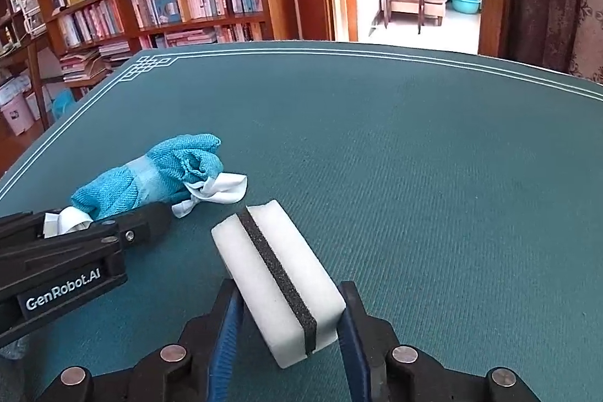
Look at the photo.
1. What's the grasp width for the sponge?
2.8 cm
2. Depth reading at the sponge?
10.8 cm
